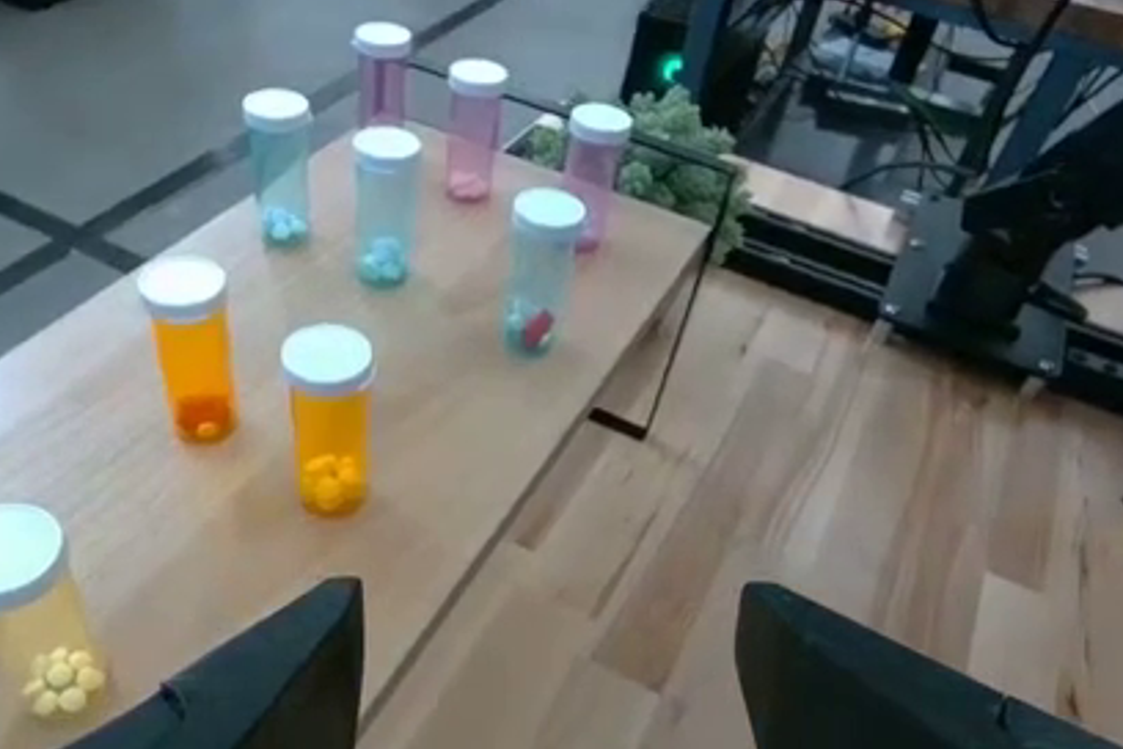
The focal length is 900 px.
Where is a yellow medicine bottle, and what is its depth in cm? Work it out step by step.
Location: (326, 353)
Edges: (293, 421), (367, 421)
Apparent size = 367 - 293 = 74 px
Physical size ≈ 2.2 cm
Depth = focal length · physical size / apparent size = 900 · 2.2 / 74 = 26.8 cm
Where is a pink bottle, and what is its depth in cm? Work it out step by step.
Location: (477, 75)
Edges: (474, 200), (479, 59)
Apparent size = √((479 - 474)² + (200 - 59)²) = 141 px
Physical size ≈ 6.4 cm
Depth = focal length · physical size / apparent size = 900 · 6.4 / 141 = 40.9 cm
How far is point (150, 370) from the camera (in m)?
0.336
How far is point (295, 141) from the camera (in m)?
0.373
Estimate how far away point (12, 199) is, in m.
2.113
